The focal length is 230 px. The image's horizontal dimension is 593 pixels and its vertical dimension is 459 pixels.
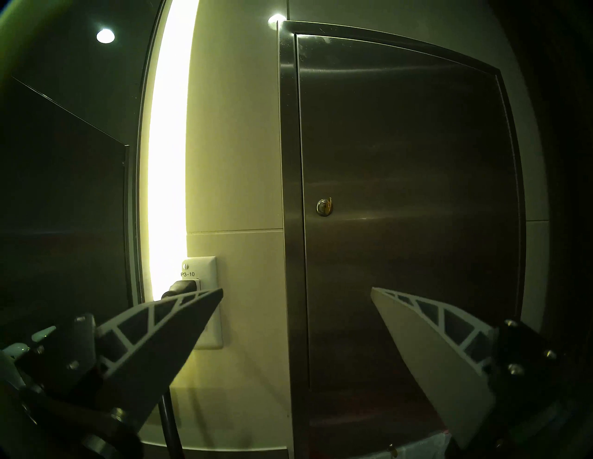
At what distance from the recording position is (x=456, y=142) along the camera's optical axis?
0.312 m

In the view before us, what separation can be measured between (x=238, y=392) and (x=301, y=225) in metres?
0.244

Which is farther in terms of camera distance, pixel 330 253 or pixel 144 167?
pixel 330 253

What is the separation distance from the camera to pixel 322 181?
288 mm

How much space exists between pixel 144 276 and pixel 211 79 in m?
0.260

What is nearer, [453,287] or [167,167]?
[167,167]

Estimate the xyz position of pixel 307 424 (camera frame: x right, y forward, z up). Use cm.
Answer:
(1.8, 28.9, -28.1)

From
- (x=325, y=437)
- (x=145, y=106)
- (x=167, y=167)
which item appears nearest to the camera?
(x=145, y=106)

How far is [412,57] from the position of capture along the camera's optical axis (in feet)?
0.995

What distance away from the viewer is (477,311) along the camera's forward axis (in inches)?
12.56

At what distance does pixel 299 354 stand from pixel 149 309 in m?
0.259

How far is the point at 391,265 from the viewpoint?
300 millimetres

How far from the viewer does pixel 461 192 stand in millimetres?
313

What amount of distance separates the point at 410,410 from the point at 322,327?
21.5cm

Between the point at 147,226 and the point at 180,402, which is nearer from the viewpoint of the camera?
the point at 147,226

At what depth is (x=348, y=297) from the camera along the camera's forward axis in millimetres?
293

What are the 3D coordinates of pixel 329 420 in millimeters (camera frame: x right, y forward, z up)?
(49, 293, -276)

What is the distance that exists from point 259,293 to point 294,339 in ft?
0.252

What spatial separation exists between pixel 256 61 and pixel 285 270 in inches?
11.23

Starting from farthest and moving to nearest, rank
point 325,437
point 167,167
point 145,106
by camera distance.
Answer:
point 325,437
point 167,167
point 145,106

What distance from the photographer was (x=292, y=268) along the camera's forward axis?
0.937 ft

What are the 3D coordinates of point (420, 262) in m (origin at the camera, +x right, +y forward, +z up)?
(0.175, 0.305, -0.045)

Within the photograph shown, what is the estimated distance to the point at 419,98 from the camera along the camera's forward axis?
304mm
